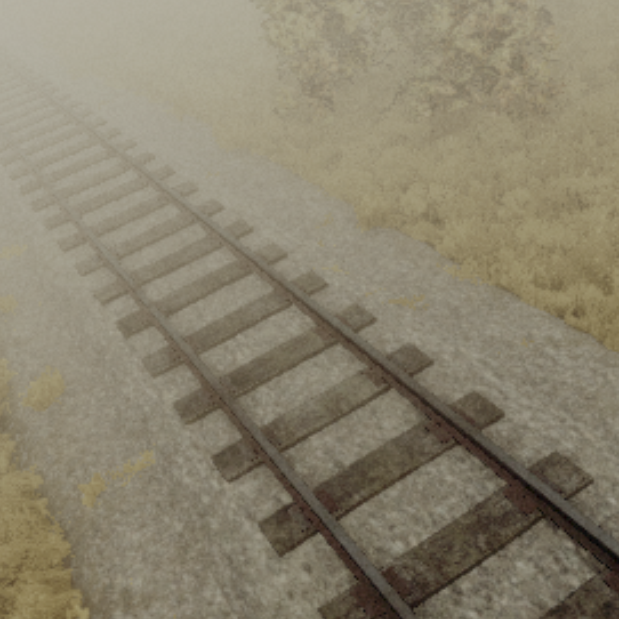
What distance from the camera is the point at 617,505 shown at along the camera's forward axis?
19.8 feet

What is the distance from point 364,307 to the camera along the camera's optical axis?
8.84 metres

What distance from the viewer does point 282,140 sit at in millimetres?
13535

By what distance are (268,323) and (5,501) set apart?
3.59m

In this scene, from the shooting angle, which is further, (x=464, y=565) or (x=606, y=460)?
(x=606, y=460)

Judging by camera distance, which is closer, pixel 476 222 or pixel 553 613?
pixel 553 613

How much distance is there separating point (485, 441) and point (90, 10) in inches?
1060

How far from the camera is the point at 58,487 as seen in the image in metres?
7.69

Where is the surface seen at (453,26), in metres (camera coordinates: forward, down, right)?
(12.19, -4.61, 2.31)

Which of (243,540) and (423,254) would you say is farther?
(423,254)

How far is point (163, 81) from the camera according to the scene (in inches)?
734

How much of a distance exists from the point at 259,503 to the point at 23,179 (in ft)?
34.7

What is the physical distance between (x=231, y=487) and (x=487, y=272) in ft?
15.1

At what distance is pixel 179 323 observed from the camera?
30.7 ft

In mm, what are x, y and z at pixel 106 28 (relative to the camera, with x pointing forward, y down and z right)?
(24669, -9562, -6986)

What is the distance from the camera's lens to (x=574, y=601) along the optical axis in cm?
539

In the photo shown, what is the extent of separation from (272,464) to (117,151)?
917cm

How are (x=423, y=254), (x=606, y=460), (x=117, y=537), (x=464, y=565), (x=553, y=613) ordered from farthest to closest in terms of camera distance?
(x=423, y=254) > (x=117, y=537) > (x=606, y=460) > (x=464, y=565) > (x=553, y=613)

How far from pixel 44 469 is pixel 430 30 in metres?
9.89

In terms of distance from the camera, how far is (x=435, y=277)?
931 centimetres

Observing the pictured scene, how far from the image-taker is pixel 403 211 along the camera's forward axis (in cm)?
1159

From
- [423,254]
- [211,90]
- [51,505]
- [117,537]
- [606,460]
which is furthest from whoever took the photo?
[211,90]

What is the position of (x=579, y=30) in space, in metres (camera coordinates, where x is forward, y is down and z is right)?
(15.16, -5.58, 5.35)
